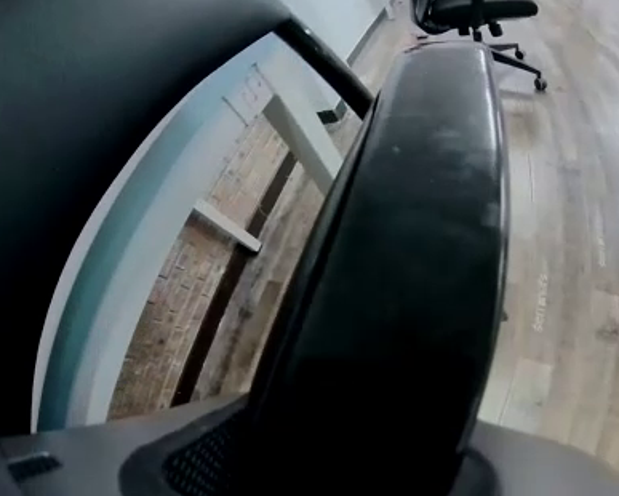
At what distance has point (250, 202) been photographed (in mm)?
1292

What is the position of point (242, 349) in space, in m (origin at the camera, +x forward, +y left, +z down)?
(1.036, 0.313, 0.467)

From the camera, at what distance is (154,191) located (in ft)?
0.689

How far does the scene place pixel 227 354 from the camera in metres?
1.058

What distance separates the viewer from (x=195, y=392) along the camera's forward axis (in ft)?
3.401

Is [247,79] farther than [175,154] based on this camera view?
Yes

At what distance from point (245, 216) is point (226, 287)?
385mm

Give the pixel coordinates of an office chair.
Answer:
(475, 7)

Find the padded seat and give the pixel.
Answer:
(408, 268)

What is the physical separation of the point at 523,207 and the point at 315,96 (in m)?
1.286

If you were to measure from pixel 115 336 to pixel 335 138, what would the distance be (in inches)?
59.43

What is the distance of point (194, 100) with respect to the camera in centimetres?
21.5

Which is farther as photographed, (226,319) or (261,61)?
(226,319)

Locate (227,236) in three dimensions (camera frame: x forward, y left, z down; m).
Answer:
(1.195, 0.412, -0.066)

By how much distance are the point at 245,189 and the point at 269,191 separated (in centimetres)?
15.3

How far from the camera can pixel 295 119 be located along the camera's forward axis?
0.353 m

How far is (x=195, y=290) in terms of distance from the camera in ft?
3.509

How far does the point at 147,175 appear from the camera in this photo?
20.0 centimetres

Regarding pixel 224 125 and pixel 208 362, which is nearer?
pixel 224 125
